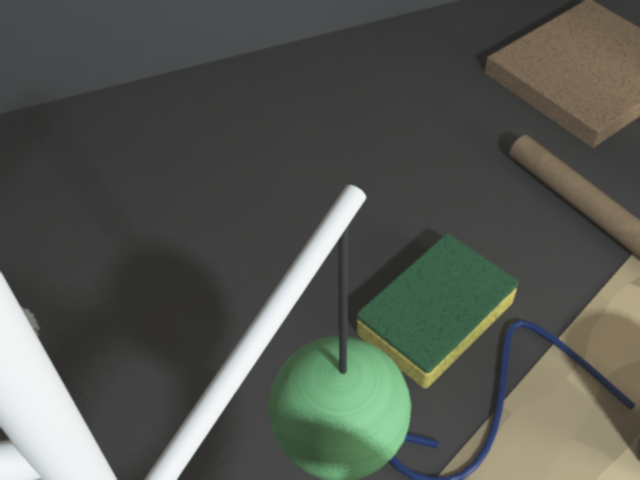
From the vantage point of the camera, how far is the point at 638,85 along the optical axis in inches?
31.16

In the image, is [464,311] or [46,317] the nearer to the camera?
[464,311]

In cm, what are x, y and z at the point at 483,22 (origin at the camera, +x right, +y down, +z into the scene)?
(18.2, -24.2, 89.5)

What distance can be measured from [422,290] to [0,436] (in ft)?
1.11

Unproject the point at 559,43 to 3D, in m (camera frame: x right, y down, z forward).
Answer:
(0.248, -0.204, 0.835)

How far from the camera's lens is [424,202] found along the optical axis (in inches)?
28.81

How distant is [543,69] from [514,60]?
31 millimetres

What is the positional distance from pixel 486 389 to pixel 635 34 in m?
0.45

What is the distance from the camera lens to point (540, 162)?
726mm

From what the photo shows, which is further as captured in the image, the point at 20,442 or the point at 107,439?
the point at 107,439

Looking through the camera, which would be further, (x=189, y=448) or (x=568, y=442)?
(x=568, y=442)

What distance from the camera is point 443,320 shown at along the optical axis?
0.62 metres

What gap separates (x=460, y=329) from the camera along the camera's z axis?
0.61 meters

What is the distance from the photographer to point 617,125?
2.536 feet

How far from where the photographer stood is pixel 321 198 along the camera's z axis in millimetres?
738

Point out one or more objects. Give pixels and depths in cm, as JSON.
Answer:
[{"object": "sponge", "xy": [436, 309], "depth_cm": 62.4}]

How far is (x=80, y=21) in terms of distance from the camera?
0.77 metres

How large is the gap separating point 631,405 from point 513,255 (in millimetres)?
160
